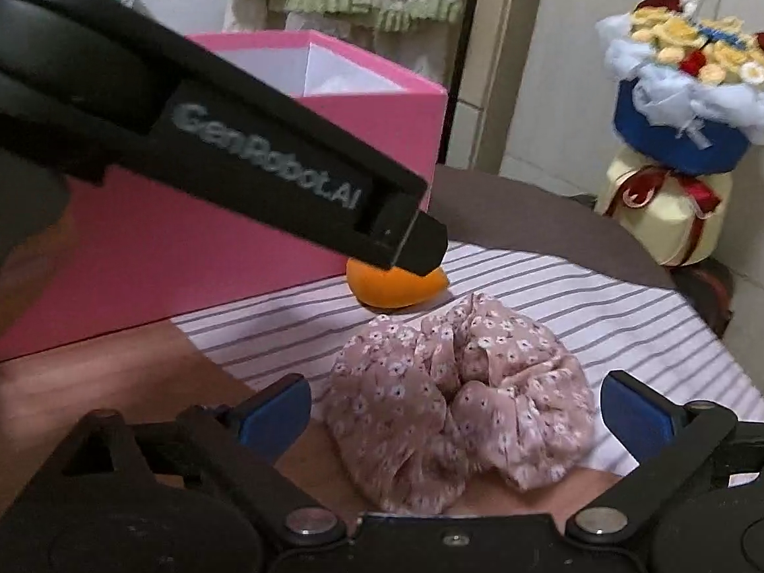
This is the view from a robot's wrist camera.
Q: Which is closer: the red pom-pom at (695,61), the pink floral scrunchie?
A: the pink floral scrunchie
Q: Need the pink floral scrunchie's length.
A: roughly 106 mm
